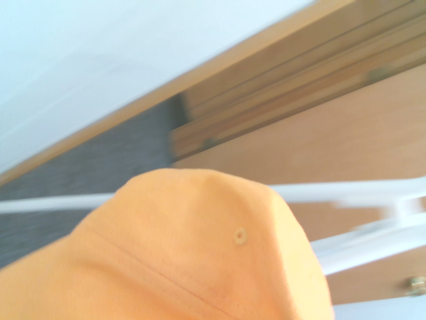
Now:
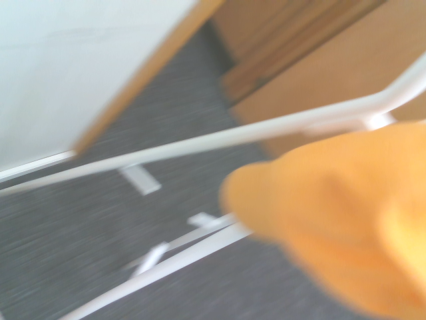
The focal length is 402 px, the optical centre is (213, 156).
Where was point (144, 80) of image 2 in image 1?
[113, 119]
